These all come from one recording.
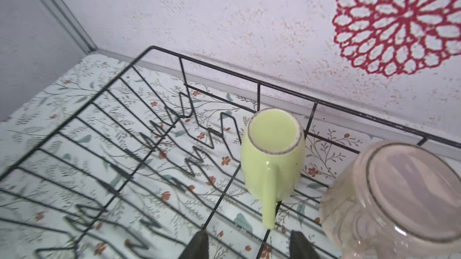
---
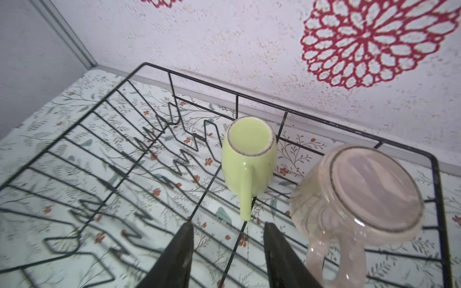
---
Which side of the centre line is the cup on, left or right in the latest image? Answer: Right
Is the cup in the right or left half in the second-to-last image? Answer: Right
